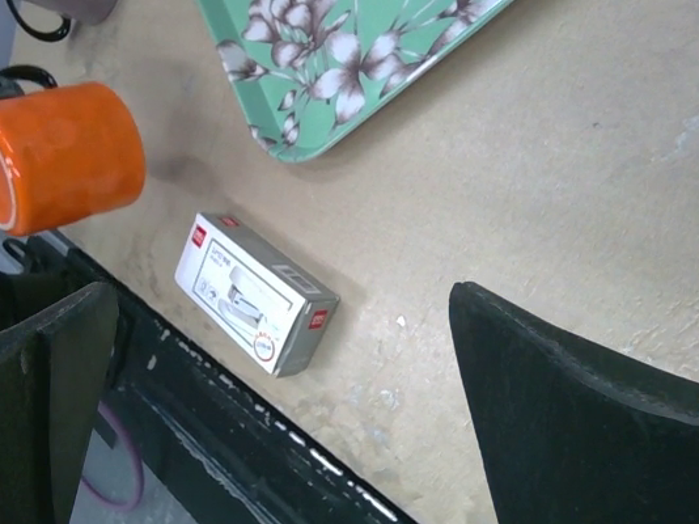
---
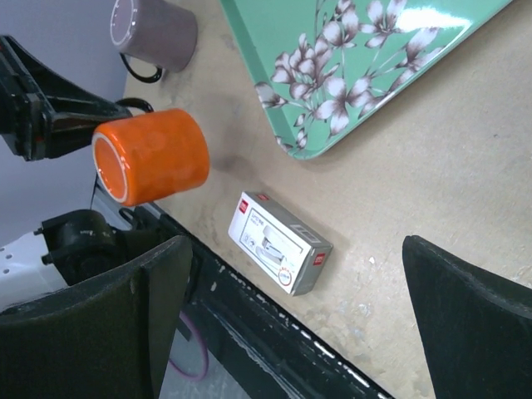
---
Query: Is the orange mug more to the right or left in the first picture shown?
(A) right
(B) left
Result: (B) left
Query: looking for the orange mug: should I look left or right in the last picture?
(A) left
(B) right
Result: (A) left
